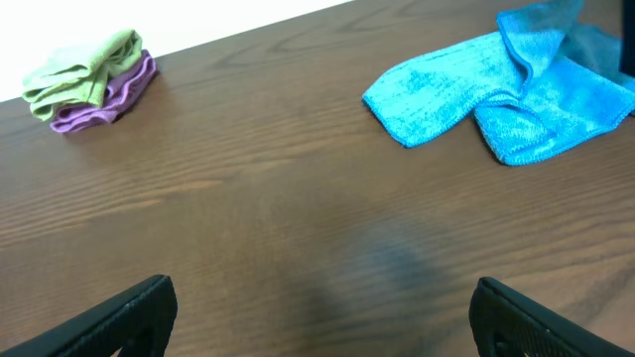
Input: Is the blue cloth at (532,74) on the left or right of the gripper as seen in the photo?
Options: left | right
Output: right
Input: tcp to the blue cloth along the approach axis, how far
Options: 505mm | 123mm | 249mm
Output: 249mm
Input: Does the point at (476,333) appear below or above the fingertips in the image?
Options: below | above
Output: below
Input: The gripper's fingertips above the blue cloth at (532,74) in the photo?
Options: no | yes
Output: no
